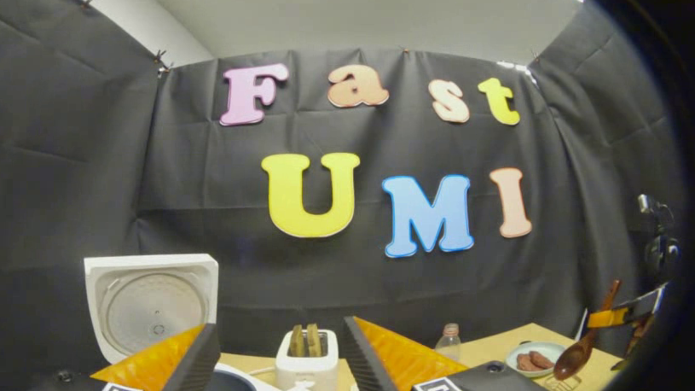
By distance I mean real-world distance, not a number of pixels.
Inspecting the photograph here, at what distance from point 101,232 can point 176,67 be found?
1.027 meters

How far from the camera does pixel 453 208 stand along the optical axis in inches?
39.32

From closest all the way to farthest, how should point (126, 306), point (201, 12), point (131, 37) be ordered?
point (126, 306) < point (131, 37) < point (201, 12)

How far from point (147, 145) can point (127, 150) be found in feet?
0.422

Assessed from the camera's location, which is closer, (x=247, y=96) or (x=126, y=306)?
(x=126, y=306)

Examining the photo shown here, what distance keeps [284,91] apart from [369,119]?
382mm

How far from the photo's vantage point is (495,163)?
3.462ft

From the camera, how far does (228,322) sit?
81.7 centimetres

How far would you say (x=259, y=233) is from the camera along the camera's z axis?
90.2 centimetres

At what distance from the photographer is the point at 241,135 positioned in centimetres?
99.4

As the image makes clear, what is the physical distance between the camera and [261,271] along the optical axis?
0.873 metres

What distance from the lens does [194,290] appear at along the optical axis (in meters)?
0.420

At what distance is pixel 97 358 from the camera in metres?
0.478

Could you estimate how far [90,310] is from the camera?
24.2 cm

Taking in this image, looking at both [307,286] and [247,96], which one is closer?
[307,286]

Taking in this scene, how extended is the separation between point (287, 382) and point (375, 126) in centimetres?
98.0

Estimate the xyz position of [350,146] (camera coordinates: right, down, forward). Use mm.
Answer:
(15, -208, 1013)

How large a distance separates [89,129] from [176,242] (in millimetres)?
614

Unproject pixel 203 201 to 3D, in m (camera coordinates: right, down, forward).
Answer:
(-0.533, 0.025, 0.910)

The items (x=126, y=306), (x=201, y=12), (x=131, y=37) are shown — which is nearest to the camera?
(x=126, y=306)

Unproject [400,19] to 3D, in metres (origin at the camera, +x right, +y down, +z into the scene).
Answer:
(0.617, -1.789, 1.974)

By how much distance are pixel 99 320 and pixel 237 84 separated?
3.796ft

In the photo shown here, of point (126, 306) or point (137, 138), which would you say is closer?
point (126, 306)
